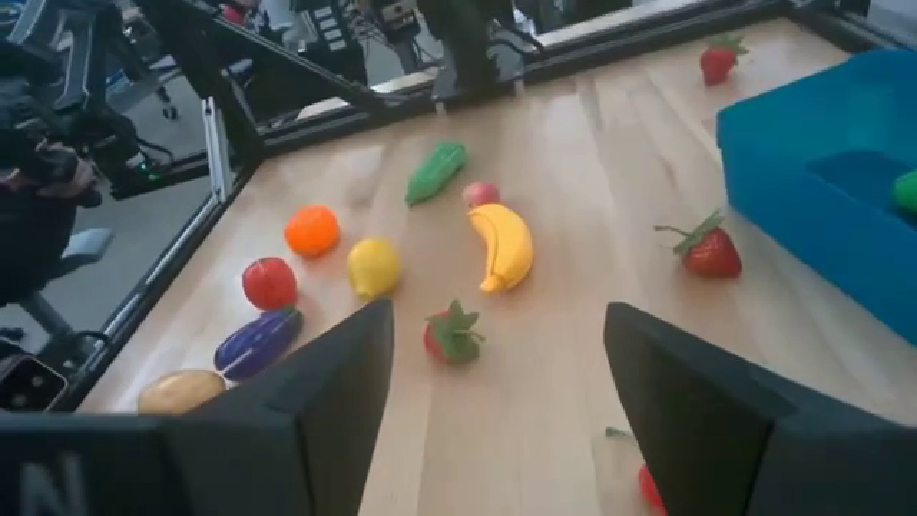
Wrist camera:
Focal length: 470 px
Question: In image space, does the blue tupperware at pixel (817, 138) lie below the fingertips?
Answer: No.

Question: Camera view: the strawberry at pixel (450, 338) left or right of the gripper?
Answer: left

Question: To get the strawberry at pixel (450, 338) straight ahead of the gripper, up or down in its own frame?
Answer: down

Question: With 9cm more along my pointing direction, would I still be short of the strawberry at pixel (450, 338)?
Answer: Yes.

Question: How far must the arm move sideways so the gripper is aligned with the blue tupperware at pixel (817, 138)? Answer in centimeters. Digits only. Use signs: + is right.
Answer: 24.9

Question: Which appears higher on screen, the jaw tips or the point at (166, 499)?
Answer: The jaw tips.

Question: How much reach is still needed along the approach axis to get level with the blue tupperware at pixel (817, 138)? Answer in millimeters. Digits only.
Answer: 246

